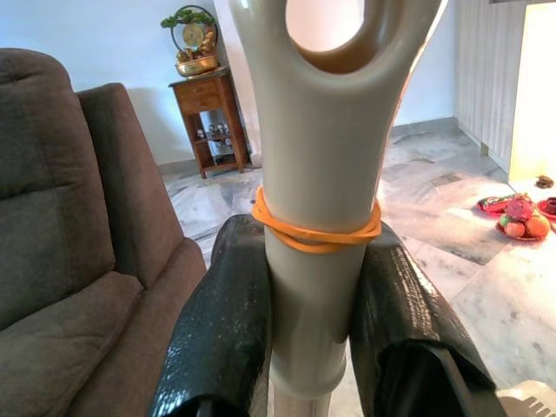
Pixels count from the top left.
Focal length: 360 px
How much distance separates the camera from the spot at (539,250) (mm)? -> 1248
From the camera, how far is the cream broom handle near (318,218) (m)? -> 0.060
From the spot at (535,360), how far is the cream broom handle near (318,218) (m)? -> 1.109
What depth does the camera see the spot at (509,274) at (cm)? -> 118.2
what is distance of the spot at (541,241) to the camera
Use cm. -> 129.0
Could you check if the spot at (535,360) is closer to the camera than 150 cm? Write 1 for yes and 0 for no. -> 1
